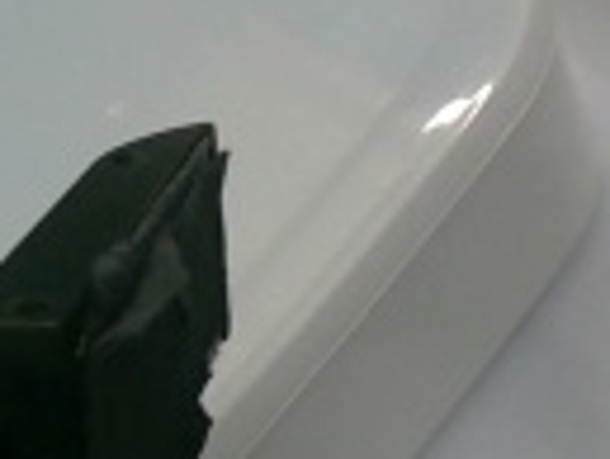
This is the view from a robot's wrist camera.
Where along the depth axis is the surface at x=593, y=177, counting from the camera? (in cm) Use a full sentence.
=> From the viewpoint of this photo, the surface at x=593, y=177 is 19 centimeters away.
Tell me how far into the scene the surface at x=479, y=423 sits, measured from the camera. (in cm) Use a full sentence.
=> The range from the camera to the surface at x=479, y=423 is 19 centimeters.
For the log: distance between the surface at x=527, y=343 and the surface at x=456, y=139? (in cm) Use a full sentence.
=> As the crow flies, the surface at x=527, y=343 to the surface at x=456, y=139 is 7 centimeters.
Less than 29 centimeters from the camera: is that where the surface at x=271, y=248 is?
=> Yes.
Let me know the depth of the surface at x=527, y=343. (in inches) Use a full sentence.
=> The surface at x=527, y=343 appears at a camera distance of 8 inches.
